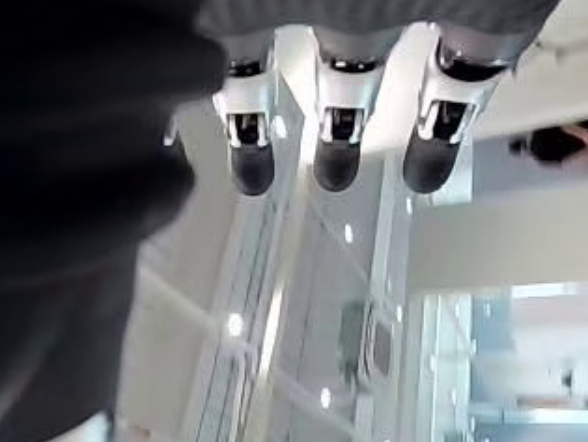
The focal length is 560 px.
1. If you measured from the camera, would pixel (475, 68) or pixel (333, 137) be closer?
pixel (475, 68)
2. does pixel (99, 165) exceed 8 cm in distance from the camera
no
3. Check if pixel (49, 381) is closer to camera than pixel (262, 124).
yes
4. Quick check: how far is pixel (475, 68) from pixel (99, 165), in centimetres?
10.0 cm
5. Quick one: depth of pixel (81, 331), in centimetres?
5.8 cm
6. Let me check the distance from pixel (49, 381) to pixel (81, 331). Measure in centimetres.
0.6 cm
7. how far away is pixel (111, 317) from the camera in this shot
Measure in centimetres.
6.1 cm
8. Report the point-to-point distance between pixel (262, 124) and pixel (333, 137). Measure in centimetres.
2.1 cm
